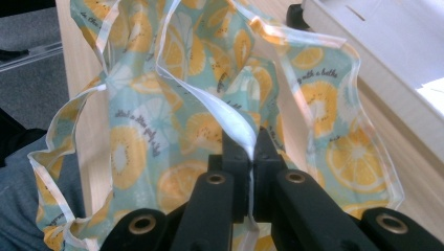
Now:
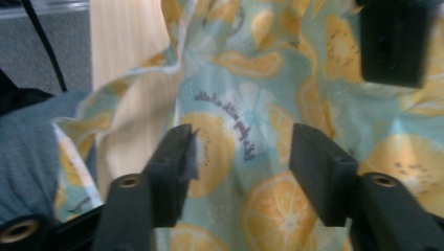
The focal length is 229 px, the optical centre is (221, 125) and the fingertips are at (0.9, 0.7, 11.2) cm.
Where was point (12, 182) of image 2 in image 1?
[20, 207]
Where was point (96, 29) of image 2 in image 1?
[69, 67]
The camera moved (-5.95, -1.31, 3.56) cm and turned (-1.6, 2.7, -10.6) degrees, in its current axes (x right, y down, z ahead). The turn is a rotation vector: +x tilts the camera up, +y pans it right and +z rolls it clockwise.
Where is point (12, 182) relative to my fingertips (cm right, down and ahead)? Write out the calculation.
Same point in image 1: (20, 207)
Lens distortion: small
With the camera's turn undone = (20, 207) rotated by (1.6, -2.7, 10.6) degrees = (-10, 163)
Shift in x = -10 − 12 = -22 px
Pixels from centre = -10 − 221 = -231 px
Depth = (focal length × move right − pixels from centre × move ahead) ÷ shift = (229 × (-5.95) − (-231) × 3.56) ÷ (-22) = (-1362.55 − (-822.36)) ÷ (-22) = -540.19 ÷ (-22) = 24.6 cm
Right of the camera ≈ -22.8 cm
Down from the camera ≈ 6.2 cm
From the fingertips = (right, down, depth) − fingertips = (-22.8, 6.2, 24.6) − (0.9, 0.7, 11.2) = (-23.7, 5.5, 13.4) cm
Would the fingertips close on that exact spot? no
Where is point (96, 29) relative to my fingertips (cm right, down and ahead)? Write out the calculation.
Same point in image 1: (69, 67)
Lens distortion: small
With the camera's turn undone = (69, 67) rotated by (1.6, -2.7, 10.6) degrees = (66, 29)
Shift in x = 66 − 96 = -30 px
Pixels from centre = 66 − 221 = -155 px
Depth = (focal length × move right − pixels from centre × move ahead) ÷ shift = (229 × (-5.95) − (-155) × 3.56) ÷ (-30) = (-1362.55 − (-551.8)) ÷ (-30) = -810.75 ÷ (-30) = 27.0 cm
Right of the camera ≈ -14.9 cm
Down from the camera ≈ -11.4 cm
From the fingertips = (right, down, depth) − fingertips = (-14.9, -11.4, 27.0) − (0.9, 0.7, 11.2) = (-15.8, -12.1, 15.8) cm
Would the fingertips close on that exact spot? no
